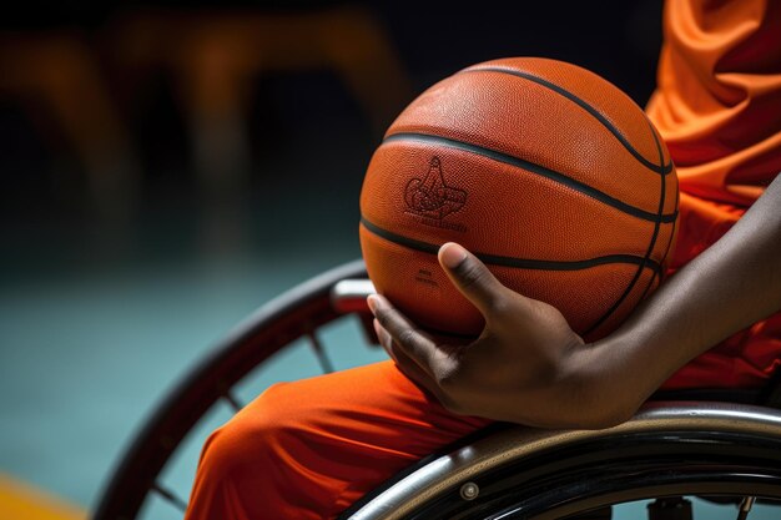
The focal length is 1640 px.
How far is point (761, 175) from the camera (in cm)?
135.6
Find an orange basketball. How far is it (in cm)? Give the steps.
Position in the image: (520, 195)
Endpoints: (361, 197), (675, 192)
Apparent size = √((675 - 361)² + (197 - 192)²) = 314 px
Real size ≈ 24.0 cm
Depth = focal length × real size / apparent size = 1640 × 24.0 / 314 = 125.4 cm
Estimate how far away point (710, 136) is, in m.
1.388
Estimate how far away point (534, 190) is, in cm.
123.1
